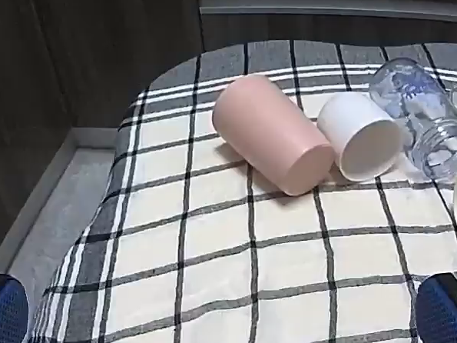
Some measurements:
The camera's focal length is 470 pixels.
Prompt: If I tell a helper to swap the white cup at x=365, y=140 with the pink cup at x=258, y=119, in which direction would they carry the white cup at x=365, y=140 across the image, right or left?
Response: Left.

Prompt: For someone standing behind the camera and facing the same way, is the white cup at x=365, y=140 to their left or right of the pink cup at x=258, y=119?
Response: Right.

